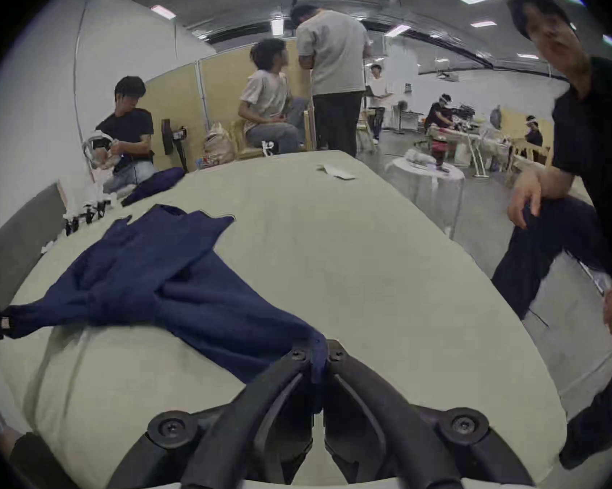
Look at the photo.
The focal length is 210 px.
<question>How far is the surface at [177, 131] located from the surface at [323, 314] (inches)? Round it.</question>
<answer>81 in.</answer>
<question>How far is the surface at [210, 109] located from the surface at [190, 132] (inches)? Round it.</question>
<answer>11 in.</answer>
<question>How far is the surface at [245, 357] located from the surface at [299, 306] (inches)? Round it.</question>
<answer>3 in.</answer>
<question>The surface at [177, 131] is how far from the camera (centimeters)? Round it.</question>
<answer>146 cm.</answer>
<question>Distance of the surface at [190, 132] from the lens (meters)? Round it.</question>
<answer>1.58 m.</answer>
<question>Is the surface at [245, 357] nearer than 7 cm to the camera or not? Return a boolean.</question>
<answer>False</answer>
